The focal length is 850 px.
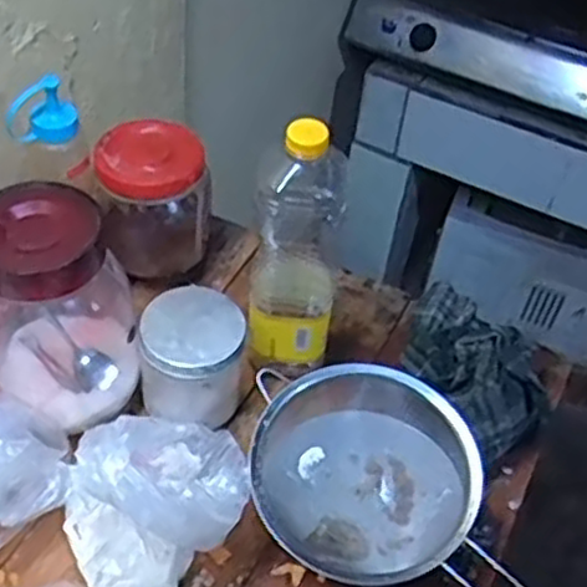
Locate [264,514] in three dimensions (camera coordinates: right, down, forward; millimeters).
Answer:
(-22, 164, 628)

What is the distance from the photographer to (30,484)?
0.629 metres

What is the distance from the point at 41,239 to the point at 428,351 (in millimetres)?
376

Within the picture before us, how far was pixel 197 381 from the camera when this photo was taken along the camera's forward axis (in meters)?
0.702

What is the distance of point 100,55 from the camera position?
960 mm

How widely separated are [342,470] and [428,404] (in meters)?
0.095

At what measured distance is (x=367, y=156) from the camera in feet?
5.348

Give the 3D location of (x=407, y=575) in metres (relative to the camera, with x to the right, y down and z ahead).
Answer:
(0.082, 0.203, 0.610)

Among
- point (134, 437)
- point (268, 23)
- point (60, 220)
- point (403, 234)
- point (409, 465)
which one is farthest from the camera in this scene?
point (403, 234)

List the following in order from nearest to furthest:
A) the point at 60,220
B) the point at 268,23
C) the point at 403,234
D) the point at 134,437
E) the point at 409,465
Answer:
1. the point at 134,437
2. the point at 60,220
3. the point at 409,465
4. the point at 268,23
5. the point at 403,234

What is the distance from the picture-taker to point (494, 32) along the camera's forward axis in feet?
4.789

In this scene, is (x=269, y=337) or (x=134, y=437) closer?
(x=134, y=437)

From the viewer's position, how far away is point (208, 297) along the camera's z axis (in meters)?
0.726

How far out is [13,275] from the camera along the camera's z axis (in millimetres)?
613

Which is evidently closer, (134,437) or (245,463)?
(134,437)

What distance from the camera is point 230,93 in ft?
5.244

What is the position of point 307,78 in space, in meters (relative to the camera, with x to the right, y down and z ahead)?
(0.026, -0.399, 1.588)

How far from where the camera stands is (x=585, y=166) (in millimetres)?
1473

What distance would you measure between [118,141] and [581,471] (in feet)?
4.009

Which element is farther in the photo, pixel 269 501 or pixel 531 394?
pixel 531 394

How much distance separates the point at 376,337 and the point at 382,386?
163 mm

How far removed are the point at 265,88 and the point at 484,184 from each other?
1.458 ft

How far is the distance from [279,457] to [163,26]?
0.596m
